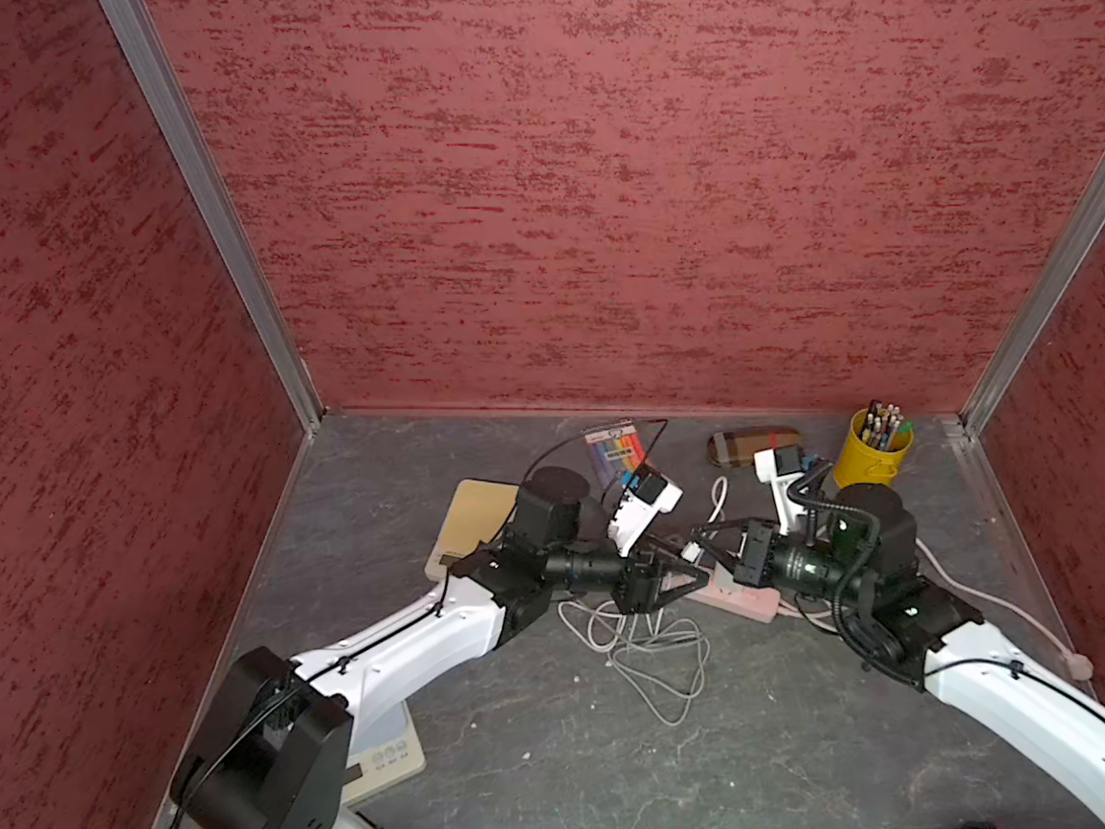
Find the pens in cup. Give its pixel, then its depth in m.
(884, 425), 0.995 m
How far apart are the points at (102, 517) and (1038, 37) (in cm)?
119.1
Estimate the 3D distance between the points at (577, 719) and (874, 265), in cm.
77.4
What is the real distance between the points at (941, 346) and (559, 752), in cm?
88.4
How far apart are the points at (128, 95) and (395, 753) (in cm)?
83.2
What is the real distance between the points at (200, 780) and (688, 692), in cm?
58.5
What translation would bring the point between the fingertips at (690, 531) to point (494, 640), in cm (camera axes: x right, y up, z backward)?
-19.1, -8.7, 14.0
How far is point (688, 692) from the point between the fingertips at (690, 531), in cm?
26.2
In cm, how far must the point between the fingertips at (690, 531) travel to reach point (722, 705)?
28.4
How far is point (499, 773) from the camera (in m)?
0.85
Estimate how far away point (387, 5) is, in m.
0.77
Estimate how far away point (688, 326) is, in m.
1.12
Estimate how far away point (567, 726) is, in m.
0.89
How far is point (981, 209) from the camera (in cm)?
96.2
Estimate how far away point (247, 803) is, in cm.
44.5
